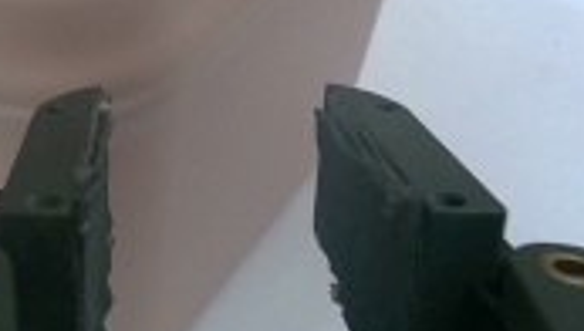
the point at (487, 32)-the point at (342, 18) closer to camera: the point at (342, 18)
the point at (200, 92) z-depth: 0.128 metres
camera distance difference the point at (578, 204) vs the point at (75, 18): 0.178 metres
